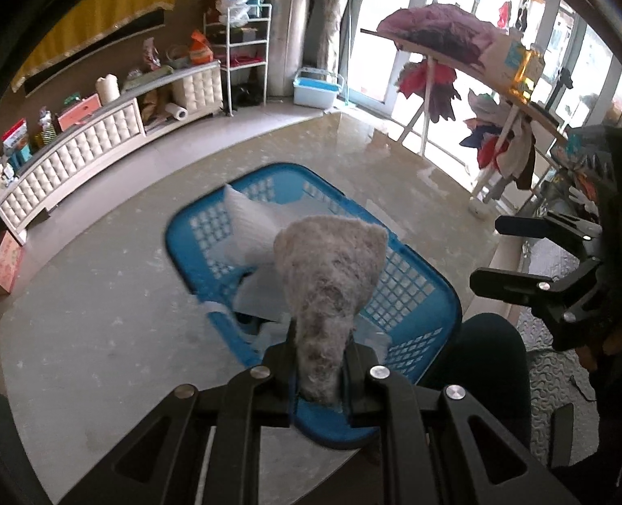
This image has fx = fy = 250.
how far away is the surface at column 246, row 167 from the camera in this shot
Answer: 463 millimeters
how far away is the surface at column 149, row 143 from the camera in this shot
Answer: 1206 millimeters
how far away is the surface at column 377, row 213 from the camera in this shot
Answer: 415 millimeters
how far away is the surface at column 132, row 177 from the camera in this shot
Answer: 1034 millimeters
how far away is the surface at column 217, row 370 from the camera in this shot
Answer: 252 millimeters
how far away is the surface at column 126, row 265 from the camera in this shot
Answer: 314 millimeters
